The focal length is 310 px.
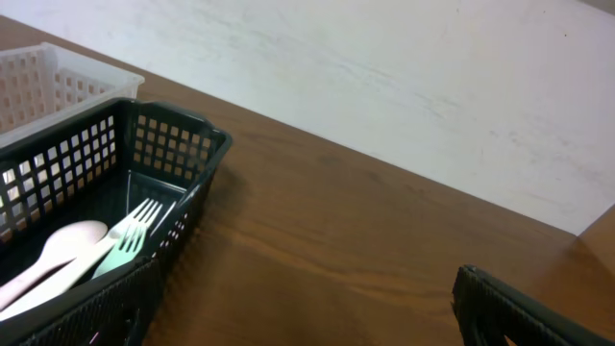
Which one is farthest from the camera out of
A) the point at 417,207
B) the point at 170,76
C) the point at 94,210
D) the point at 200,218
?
the point at 170,76

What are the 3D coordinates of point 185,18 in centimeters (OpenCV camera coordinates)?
(-21.0, -27.0, 54.7)

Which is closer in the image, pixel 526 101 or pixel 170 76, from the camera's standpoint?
pixel 526 101

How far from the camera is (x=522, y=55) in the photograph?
0.49m

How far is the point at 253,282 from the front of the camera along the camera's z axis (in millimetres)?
291

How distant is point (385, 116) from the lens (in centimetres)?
56.9

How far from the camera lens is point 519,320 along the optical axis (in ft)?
0.22

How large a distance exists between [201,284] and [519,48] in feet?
1.86

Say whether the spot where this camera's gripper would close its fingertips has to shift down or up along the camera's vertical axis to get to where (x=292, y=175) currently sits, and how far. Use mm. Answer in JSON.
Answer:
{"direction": "up", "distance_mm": 29}

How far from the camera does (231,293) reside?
27.4 cm

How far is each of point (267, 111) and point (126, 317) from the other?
54.2cm

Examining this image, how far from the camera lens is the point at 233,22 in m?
0.54

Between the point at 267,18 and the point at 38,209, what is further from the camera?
the point at 267,18

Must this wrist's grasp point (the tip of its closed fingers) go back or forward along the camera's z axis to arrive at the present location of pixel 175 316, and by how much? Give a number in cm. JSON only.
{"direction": "forward", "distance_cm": 14.7}

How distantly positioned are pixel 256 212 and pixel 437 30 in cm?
40.1

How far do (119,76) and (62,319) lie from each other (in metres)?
0.37

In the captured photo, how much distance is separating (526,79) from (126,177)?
0.61 metres

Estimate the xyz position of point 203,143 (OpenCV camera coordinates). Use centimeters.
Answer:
(-10.5, -2.9, 32.4)

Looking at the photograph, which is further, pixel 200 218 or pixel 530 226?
pixel 530 226

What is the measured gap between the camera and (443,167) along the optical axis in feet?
1.99

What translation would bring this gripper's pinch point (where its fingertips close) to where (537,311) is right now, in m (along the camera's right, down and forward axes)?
(0.050, -0.005, -0.029)

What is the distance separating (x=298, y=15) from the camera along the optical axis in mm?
512

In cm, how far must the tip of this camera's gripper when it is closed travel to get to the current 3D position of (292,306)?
21.0

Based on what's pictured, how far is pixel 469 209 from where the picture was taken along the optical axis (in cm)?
57.6

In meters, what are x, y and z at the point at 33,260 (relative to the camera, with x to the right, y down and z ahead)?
(-0.206, 0.068, 0.234)

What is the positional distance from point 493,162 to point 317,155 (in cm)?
33.9

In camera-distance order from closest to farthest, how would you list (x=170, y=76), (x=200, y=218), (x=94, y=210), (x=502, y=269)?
1. (x=94, y=210)
2. (x=200, y=218)
3. (x=502, y=269)
4. (x=170, y=76)
